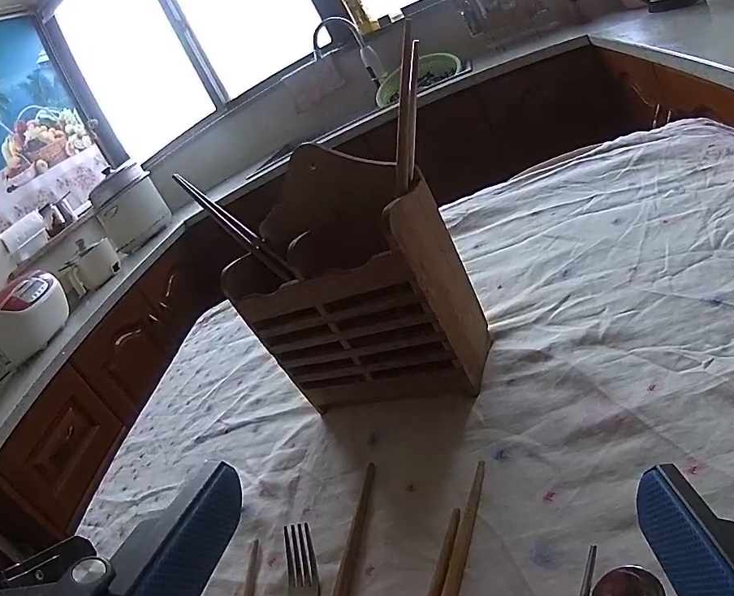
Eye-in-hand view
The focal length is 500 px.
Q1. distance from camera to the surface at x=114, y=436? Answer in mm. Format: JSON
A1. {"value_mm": 1149}

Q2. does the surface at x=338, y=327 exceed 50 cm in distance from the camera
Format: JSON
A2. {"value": false}

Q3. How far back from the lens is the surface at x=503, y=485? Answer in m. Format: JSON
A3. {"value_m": 0.250}

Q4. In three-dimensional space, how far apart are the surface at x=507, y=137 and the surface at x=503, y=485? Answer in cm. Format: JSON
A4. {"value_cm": 126.1}

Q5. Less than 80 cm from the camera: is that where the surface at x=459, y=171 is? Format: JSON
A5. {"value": false}

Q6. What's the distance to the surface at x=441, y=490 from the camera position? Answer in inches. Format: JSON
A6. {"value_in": 10.6}

